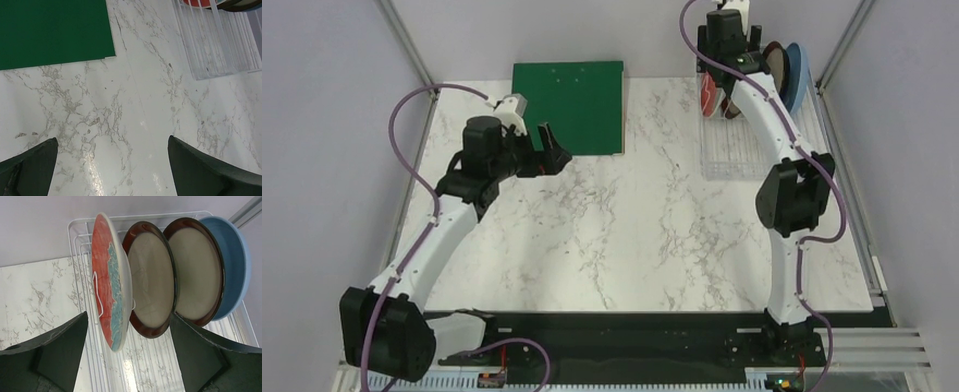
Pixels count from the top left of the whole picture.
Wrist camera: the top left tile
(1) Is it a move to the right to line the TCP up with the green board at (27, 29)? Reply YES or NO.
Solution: NO.
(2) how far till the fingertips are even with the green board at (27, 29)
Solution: About 239 millimetres.
